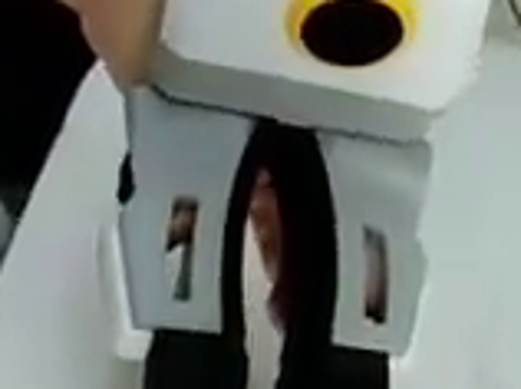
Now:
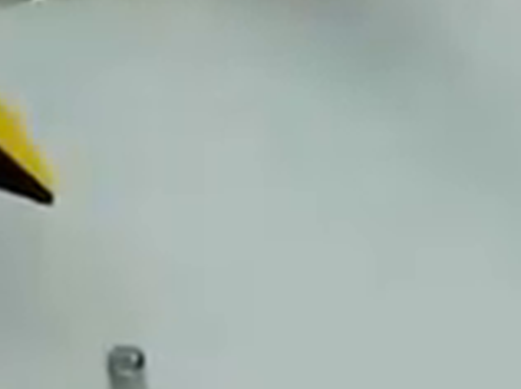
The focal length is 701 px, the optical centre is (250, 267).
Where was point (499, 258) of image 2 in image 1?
out of view
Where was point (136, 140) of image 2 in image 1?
[508, 195]
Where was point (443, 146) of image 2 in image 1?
out of view
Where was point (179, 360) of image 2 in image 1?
out of view
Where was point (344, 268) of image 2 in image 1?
out of view
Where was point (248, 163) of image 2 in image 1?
out of view
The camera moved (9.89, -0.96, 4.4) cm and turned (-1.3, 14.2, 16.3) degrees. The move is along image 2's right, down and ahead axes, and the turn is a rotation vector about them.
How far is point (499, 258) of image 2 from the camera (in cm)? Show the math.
In image 1: out of view, so can't triangulate
Estimated depth: about 34.2 cm
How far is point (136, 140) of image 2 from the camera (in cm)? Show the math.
In image 1: (508, 195)
Lens distortion: too large to triangulate
Estimated depth: about 38.7 cm
